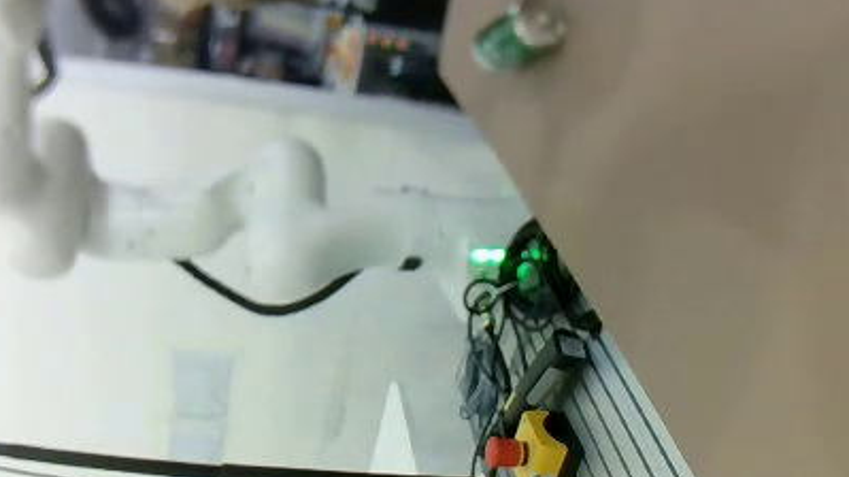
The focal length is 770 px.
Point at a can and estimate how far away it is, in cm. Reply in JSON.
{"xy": [526, 33], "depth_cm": 69.9}
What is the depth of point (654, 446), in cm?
72.2
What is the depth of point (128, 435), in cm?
222.5
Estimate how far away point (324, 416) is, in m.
2.32
